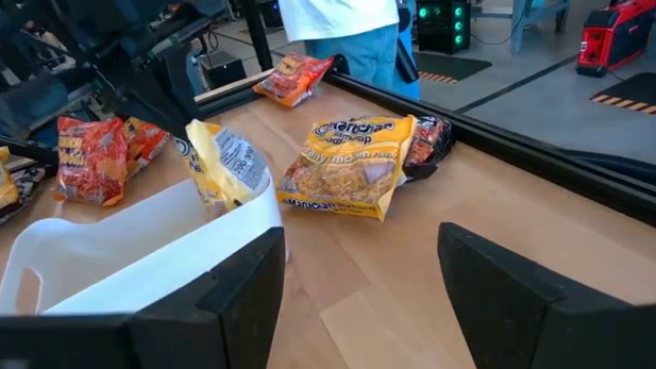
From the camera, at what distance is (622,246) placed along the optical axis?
0.243 meters

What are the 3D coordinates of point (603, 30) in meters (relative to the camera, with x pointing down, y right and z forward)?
(-0.917, 1.639, 2.060)

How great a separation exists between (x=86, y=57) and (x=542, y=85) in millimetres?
2660

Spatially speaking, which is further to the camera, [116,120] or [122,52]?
[116,120]

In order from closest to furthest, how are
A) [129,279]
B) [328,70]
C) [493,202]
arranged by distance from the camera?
[129,279], [493,202], [328,70]

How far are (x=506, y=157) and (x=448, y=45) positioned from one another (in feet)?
10.519

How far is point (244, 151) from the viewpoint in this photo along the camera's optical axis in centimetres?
26.5

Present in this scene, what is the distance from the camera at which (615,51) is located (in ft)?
6.995

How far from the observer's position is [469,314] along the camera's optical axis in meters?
0.087

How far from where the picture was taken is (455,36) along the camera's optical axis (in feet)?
10.184

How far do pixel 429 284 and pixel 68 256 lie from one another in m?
0.308

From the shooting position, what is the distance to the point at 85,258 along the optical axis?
31.0 centimetres

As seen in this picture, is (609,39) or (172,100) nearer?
(172,100)

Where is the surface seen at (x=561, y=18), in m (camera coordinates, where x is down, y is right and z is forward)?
(-1.458, 2.058, 3.041)

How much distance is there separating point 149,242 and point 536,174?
0.375m

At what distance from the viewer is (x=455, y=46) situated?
3153mm

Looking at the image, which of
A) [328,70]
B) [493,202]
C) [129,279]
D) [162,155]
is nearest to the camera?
[129,279]

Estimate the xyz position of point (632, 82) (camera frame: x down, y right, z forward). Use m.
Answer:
(-0.606, 1.808, 2.056)

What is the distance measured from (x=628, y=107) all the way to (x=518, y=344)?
95.05 inches

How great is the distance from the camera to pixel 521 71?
2.534 metres

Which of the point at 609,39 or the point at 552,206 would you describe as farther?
the point at 609,39

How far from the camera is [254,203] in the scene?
0.246 metres

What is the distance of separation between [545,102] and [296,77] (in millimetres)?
2033
